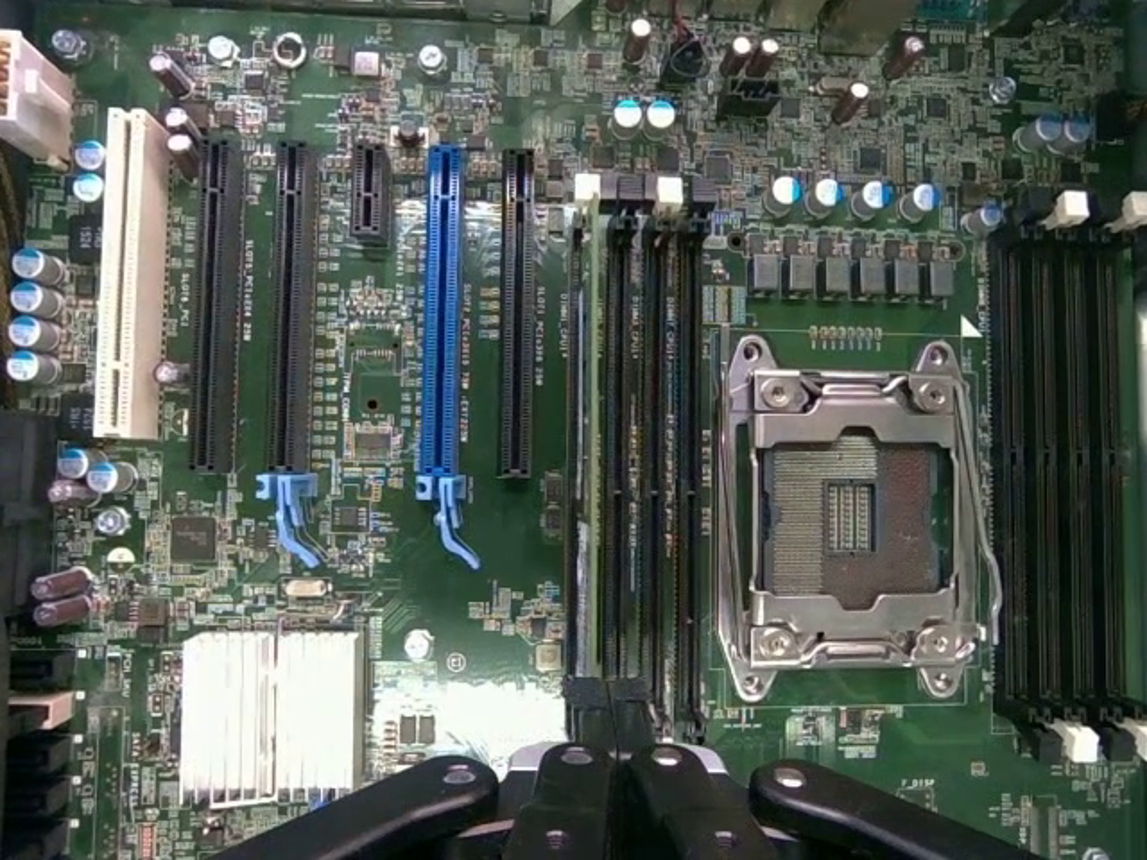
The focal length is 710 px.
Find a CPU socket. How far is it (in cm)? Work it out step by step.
Position in the image: (853, 520)
Edges: (715, 516), (982, 511)
Span in pixels = √((982 - 715)² + (516 - 511)²) = 267 px
Real span ≈ 7.8 cm
Distance = focal length × real span / span in pixels = 710 × 7.8 / 267 = 20.7 cm
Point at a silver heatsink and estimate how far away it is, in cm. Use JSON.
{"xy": [275, 712], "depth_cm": 18.2}
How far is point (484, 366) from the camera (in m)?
0.199
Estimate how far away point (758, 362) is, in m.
0.203
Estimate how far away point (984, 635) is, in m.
0.200
